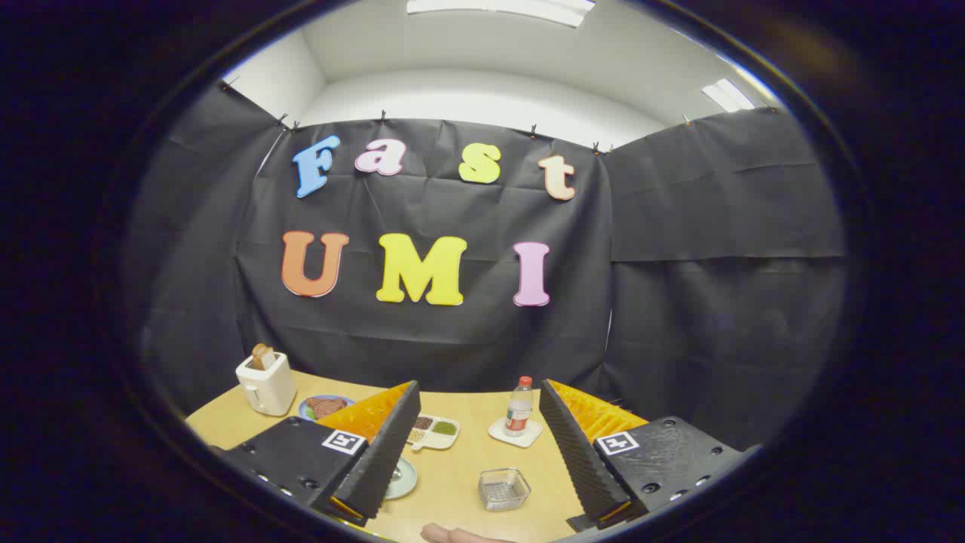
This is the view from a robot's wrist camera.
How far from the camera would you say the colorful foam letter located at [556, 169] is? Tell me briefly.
Approximately 1081 millimetres.

